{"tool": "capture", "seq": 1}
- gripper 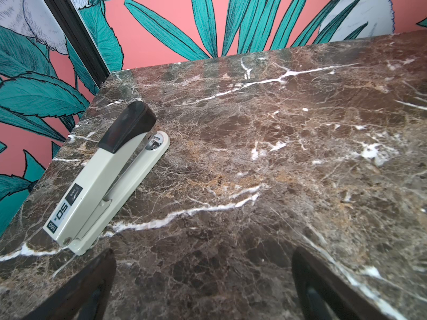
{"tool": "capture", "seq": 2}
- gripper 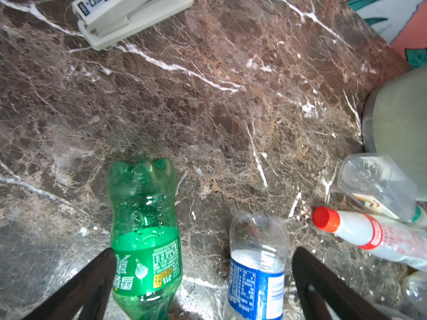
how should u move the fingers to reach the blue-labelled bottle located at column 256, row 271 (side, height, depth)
Right 5.3 centimeters, down 8.4 centimeters, forward 4.6 centimeters.

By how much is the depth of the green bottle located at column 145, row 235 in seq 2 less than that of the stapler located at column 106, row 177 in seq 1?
3.0 centimeters.

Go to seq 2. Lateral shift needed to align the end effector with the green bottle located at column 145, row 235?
Left 4.5 centimeters.

